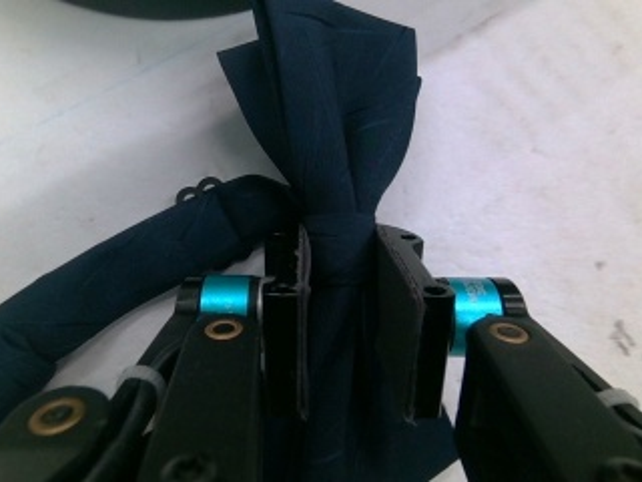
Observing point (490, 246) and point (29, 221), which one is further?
point (490, 246)

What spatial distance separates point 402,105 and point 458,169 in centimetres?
3.8

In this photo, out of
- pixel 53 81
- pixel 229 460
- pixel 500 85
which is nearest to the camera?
pixel 229 460

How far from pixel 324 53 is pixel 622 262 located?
4.27 inches

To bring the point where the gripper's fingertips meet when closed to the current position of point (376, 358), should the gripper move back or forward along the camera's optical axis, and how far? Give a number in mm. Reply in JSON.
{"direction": "back", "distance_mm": 18}

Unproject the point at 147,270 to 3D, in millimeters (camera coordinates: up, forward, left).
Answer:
(-7, 105, 43)

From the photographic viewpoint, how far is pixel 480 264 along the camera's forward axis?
126 millimetres

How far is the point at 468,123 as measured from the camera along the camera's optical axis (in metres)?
0.134

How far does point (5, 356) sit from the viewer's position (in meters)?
0.094

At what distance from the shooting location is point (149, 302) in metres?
0.108

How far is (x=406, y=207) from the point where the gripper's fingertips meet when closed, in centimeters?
2.9

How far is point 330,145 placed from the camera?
0.092 m

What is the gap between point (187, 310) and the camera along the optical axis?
0.257ft

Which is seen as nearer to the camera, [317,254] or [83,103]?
[317,254]

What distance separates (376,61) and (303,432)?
0.082 metres

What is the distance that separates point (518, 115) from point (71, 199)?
0.132 metres

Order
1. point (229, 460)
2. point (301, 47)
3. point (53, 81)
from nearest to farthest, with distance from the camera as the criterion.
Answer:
point (229, 460)
point (301, 47)
point (53, 81)

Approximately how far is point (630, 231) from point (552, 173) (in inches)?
1.16

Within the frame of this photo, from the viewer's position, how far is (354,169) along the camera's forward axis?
0.319 ft

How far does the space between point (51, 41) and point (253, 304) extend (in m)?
0.100

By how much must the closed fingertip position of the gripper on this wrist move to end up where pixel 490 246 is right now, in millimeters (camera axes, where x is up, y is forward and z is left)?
(6, 13, -45)

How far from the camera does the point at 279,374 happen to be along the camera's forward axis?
0.255ft

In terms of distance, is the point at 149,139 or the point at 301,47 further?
the point at 149,139

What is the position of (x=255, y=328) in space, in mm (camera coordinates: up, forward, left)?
(-14, 71, 11)

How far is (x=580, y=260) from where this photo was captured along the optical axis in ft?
0.431

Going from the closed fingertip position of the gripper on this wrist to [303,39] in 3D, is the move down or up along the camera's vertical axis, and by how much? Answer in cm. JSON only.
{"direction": "up", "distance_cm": 5.0}

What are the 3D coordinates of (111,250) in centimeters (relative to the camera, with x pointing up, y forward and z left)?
(-0.2, 10.2, 5.1)
